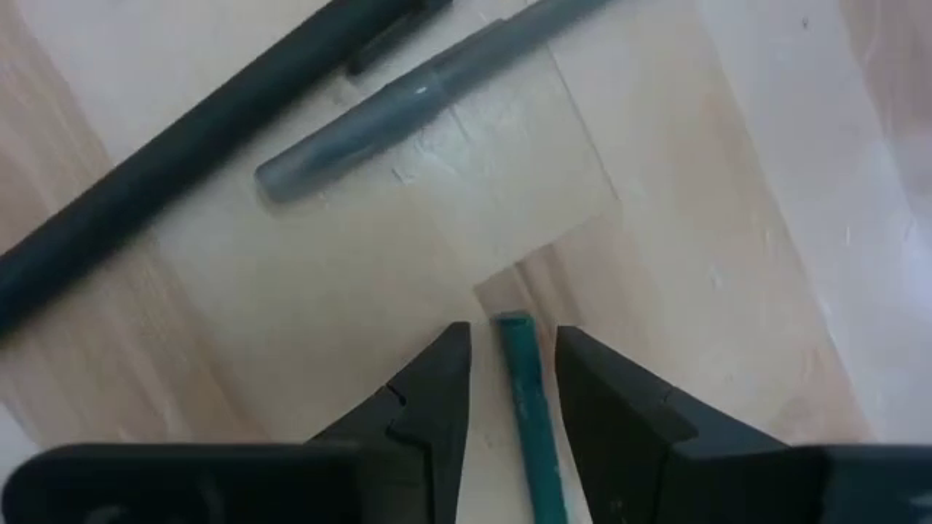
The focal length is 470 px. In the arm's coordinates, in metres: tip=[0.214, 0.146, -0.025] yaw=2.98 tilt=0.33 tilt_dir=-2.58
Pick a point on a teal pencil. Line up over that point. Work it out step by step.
Teal pencil: at (527, 422)
Spot straight below the gripper: (512, 345)
Gap right in the image ≈ 0.000 m
Gap up in the image ≈ -0.014 m
Image right, in the arm's axes = (cos(yaw), sin(yaw)) = (cos(2.98), sin(2.98)) = (-0.987, 0.161)
Image up, in the arm's axes = (-sin(yaw), cos(yaw)) = (-0.161, -0.987)
Move = gap right * image right + gap up * image up = 0.000 * (-0.987, 0.161) + (-0.014) * (-0.161, -0.987) = (0.002, 0.014) m
Target = tip + move = (0.214, 0.146) + (0.002, 0.014) = (0.216, 0.160) m
Length of the move = sqrt(0.002^2 + 0.014^2) = 0.014 m
Lined up before moving (within 0.02 m)? 0.014 < 0.02, so yes
